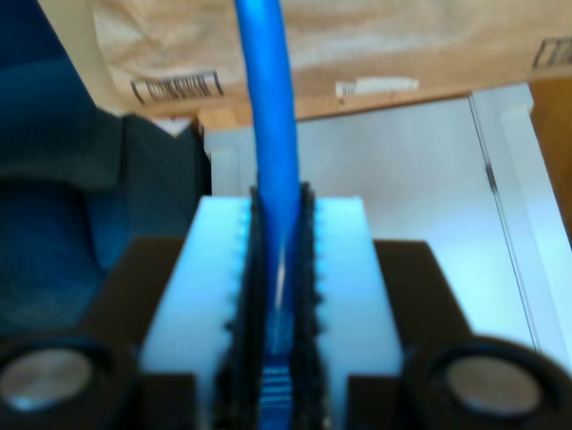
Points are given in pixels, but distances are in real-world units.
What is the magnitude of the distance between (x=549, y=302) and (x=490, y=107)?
0.643 m

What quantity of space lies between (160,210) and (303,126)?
0.757m

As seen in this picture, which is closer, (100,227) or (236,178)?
(100,227)

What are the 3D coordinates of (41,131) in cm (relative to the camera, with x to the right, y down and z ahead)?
(-43.2, -14.7, 103.8)

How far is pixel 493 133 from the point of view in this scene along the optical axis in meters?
1.814

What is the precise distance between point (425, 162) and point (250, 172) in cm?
56.4

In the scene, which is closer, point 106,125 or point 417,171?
point 106,125

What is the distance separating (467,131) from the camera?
1.834m

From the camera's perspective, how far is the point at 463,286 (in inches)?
64.35

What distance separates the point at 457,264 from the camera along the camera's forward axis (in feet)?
5.455

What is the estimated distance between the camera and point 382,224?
1755 mm

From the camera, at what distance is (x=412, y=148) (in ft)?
6.047

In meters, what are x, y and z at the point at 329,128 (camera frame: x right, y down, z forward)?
(0.145, -0.288, 1.936)

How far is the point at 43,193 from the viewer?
3.339ft

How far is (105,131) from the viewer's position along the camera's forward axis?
109.6 centimetres

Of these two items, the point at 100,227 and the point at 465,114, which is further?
the point at 465,114

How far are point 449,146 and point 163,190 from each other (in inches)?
36.43

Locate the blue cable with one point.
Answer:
(267, 131)
